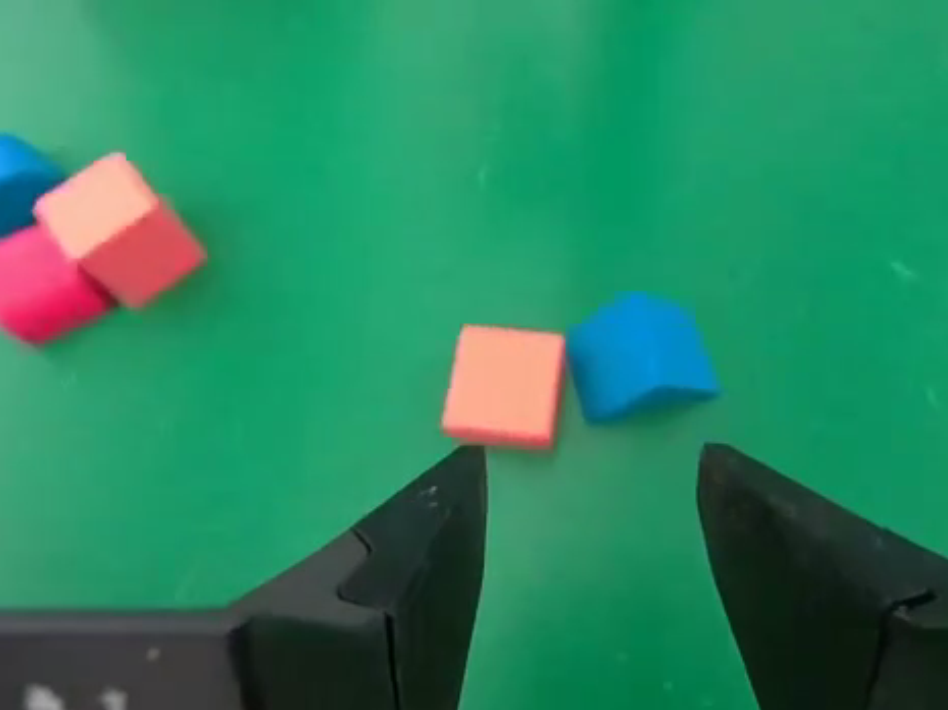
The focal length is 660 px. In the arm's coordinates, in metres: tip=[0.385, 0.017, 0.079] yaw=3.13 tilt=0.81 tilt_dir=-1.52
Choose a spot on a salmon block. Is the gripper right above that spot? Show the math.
Salmon block: at (503, 385)
Where the gripper would land: (597, 564)
Offset right in the picture: about -0.025 m
Offset up in the picture: about 0.045 m
Picture right, in the arm's axes = (cos(yaw), sin(yaw)) = (cos(3.13), sin(3.13)) = (-1.000, 0.012)
Picture up, in the arm's axes = (-sin(yaw), cos(yaw)) = (-0.012, -1.000)
Move = offset right * picture right + offset up * picture up = -0.025 * (-1.000, 0.012) + 0.045 * (-0.012, -1.000) = (0.024, -0.045) m
New position = tip + move = (0.385, 0.017) + (0.024, -0.045) = (0.409, -0.028) m
Length of the move = sqrt(0.024^2 + (-0.045)^2) = 0.051 m
Lined up (within 0.02 m)? 0.051 >= 0.02, so no
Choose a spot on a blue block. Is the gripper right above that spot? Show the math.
Blue block: at (639, 359)
Where the gripper would land: (597, 564)
Offset right in the picture: about 0.013 m
Offset up in the picture: about 0.050 m
Picture right, in the arm's axes = (cos(yaw), sin(yaw)) = (cos(3.13), sin(3.13)) = (-1.000, 0.012)
Picture up, in the arm's axes = (-sin(yaw), cos(yaw)) = (-0.012, -1.000)
Move = offset right * picture right + offset up * picture up = 0.013 * (-1.000, 0.012) + 0.050 * (-0.012, -1.000) = (-0.014, -0.050) m
New position = tip + move = (0.385, 0.017) + (-0.014, -0.050) = (0.371, -0.033) m
Length of the move = sqrt((-0.014)^2 + (-0.050)^2) = 0.052 m
Lined up (within 0.02 m)? 0.052 >= 0.02, so no
